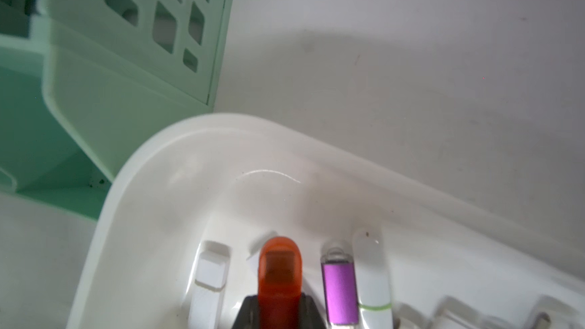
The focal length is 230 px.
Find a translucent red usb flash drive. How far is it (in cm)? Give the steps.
Position in the image: (275, 328)
Opposite edges: (259, 309), (297, 310)
Apparent size = sqrt((297 - 259)^2 + (310 - 309)^2) = 38 px
Actual size: about 1.4 cm
Distance from the camera = focal length * actual size / apparent size = 230 * 1.4 / 38 = 8.5 cm
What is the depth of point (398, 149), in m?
0.12
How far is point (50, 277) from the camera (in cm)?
16.5
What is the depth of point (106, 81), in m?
0.07
